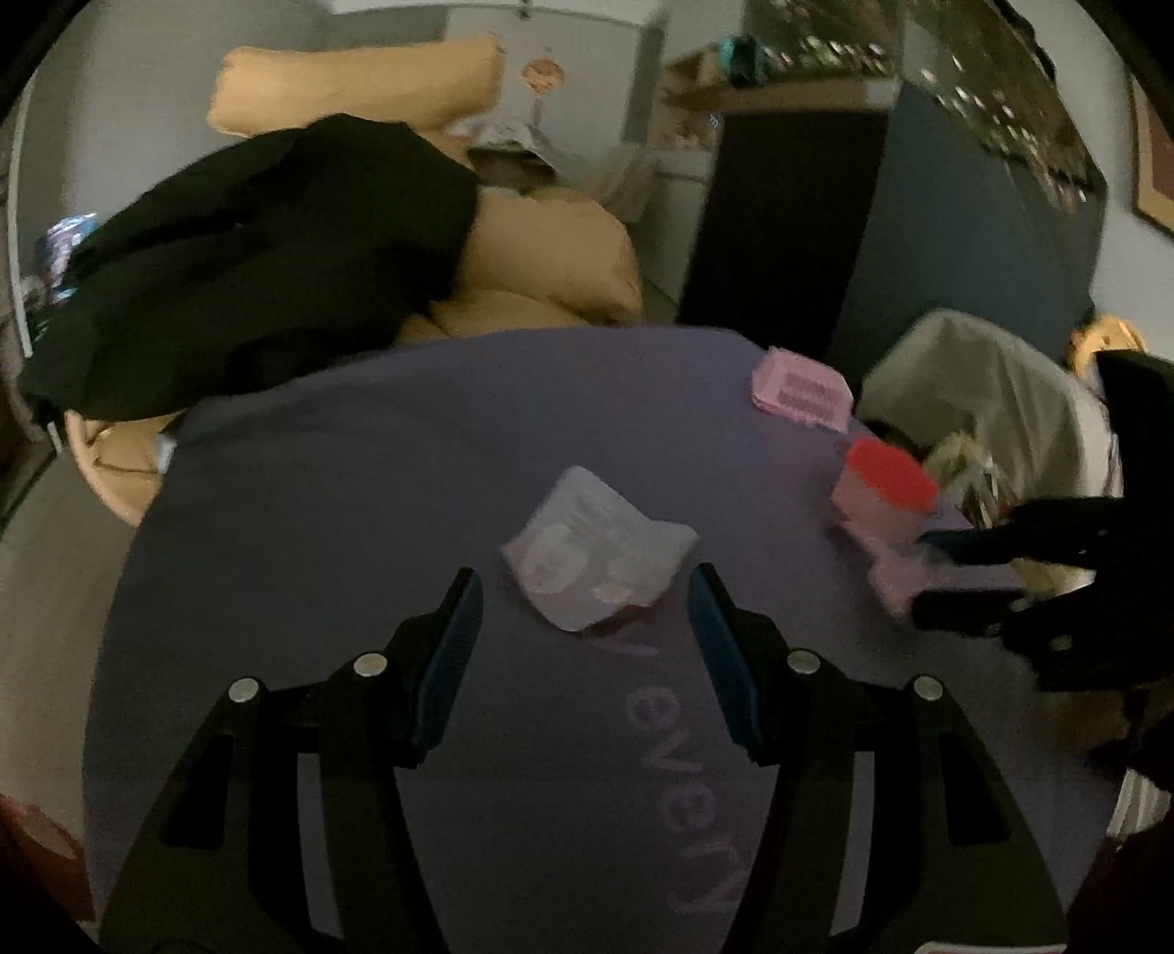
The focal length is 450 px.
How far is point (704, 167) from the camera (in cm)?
204.6
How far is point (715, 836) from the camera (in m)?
0.103
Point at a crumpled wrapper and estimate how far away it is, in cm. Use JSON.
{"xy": [598, 555], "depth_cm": 19.6}
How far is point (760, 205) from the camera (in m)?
0.579
